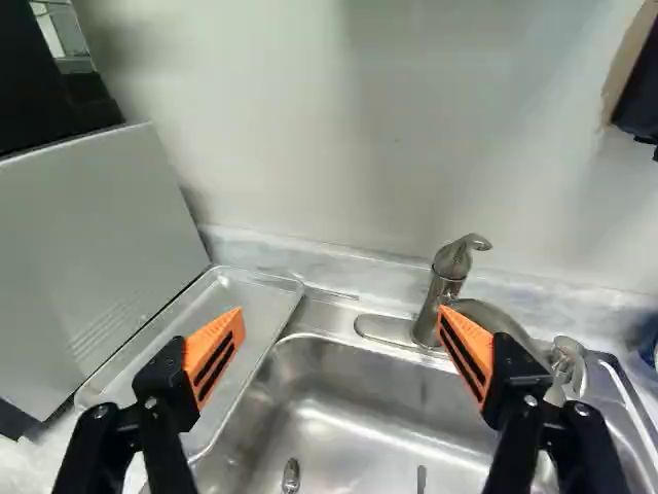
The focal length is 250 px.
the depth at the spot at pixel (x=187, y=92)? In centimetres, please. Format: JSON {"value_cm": 40.6}
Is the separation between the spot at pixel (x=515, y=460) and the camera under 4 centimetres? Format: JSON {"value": false}
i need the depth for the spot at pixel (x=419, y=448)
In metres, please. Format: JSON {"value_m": 0.470}
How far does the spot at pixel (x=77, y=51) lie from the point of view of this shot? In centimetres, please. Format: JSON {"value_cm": 31.1}
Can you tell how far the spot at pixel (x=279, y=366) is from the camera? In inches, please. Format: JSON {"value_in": 17.2}
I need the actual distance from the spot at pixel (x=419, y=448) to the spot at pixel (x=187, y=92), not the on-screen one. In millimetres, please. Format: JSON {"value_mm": 769}
